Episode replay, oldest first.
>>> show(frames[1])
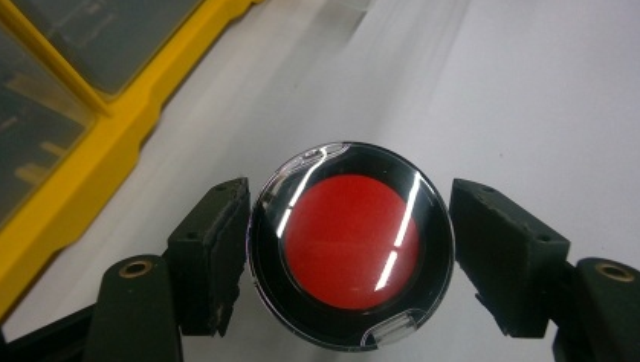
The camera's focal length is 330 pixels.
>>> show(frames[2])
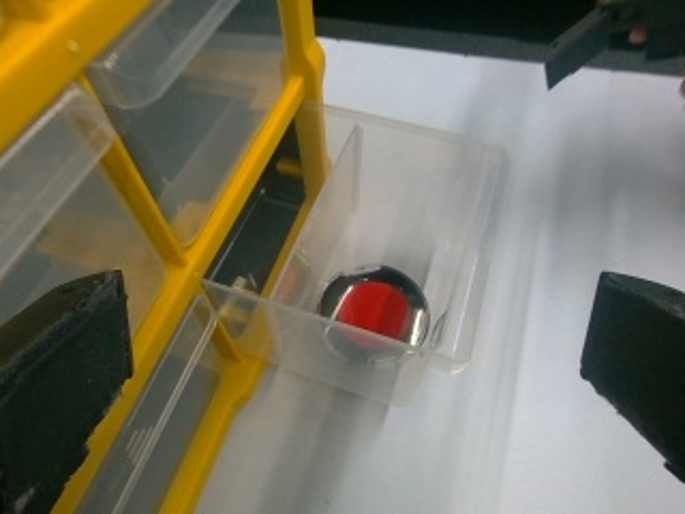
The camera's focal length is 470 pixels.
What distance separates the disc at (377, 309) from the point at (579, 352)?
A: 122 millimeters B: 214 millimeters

A

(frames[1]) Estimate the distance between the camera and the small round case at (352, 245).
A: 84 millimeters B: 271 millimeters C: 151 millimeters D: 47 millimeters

A

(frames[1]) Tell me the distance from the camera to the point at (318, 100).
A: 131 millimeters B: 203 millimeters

B

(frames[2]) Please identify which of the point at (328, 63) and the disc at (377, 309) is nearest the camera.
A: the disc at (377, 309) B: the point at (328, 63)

A

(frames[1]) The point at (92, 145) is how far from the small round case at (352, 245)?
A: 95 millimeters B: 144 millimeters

B

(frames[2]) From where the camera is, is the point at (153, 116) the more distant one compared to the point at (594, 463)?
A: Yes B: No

B

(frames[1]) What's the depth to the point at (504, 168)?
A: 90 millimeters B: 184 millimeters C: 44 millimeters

B

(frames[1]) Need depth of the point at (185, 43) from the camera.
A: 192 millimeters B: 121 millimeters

A

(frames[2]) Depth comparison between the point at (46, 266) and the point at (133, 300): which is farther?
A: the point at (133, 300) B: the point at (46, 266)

A

